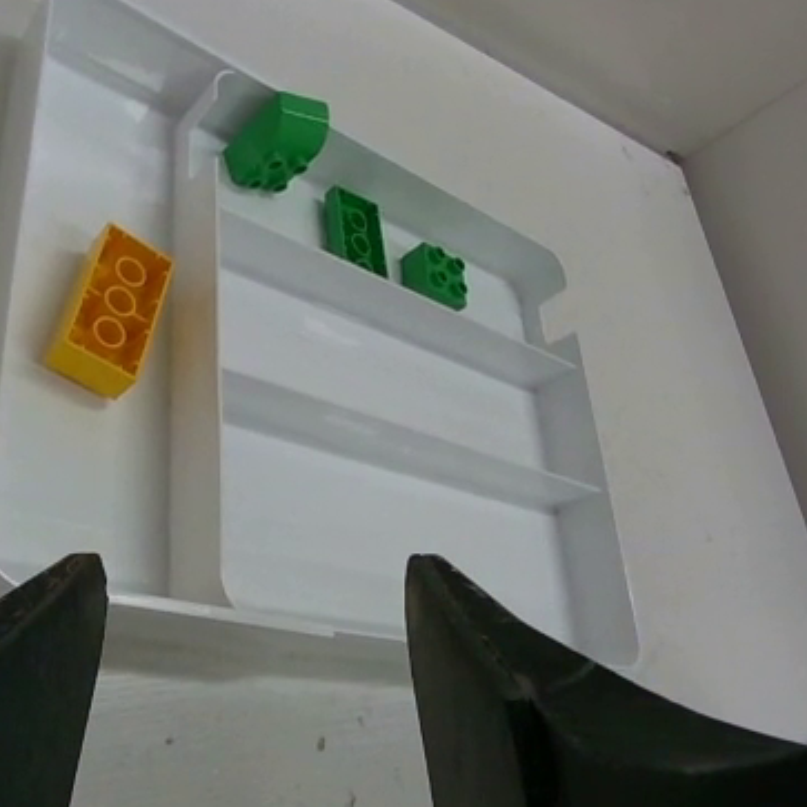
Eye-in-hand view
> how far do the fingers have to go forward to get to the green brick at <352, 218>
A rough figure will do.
Approx. 324 millimeters.
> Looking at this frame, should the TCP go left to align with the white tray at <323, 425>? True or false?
False.
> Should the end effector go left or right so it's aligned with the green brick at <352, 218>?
Right.
